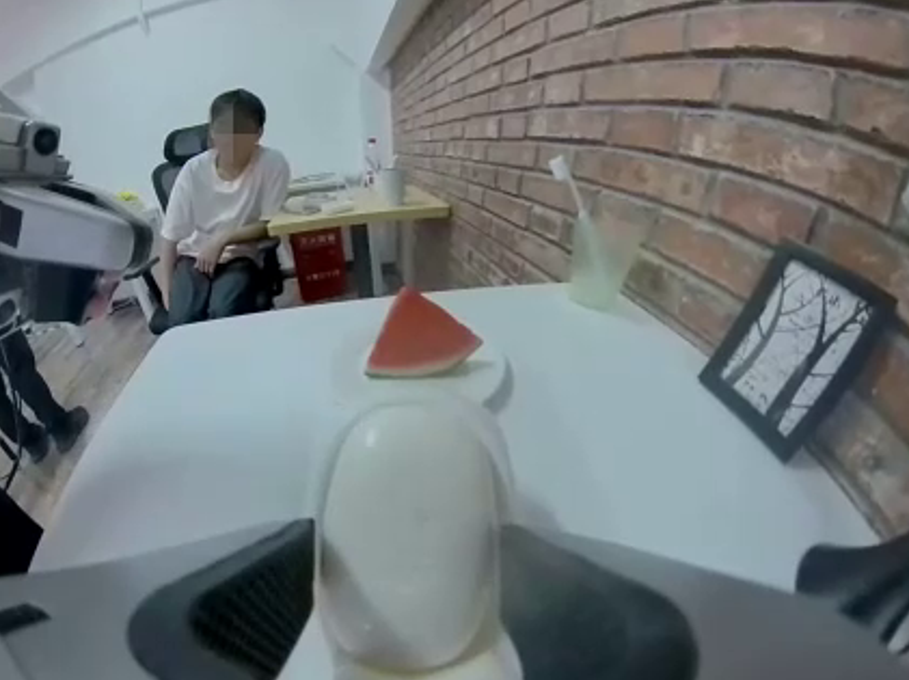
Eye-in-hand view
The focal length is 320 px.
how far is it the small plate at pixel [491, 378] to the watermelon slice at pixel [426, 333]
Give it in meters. ~0.064m
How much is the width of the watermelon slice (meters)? ~0.062m
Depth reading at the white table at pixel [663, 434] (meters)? ~0.207m
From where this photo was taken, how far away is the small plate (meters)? ~0.255m
